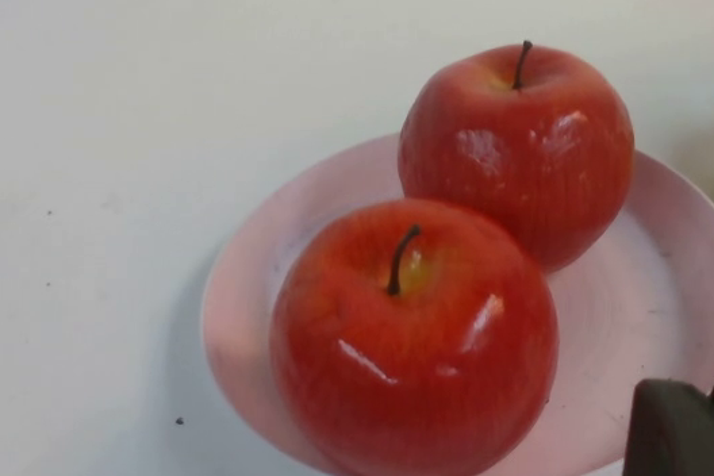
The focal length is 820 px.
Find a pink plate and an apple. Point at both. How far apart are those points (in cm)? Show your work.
Pink plate: pixel (652, 300), depth ≈ 29.0 cm
Apple: pixel (415, 325), depth ≈ 20.9 cm
Gap across the image ≈ 8.7 cm
Depth gap = 29.0 - 20.9 = 8.1 cm
Distance = √(gap across the image² + depth gap²) = √(8.7² + 8.1²) = 11.9 cm
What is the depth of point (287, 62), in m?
0.458
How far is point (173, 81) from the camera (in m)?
0.458
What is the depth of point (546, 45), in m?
0.435
